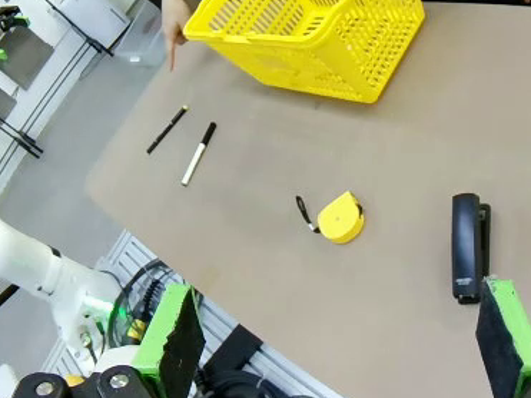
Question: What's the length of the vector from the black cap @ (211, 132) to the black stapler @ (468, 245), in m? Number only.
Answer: 0.599

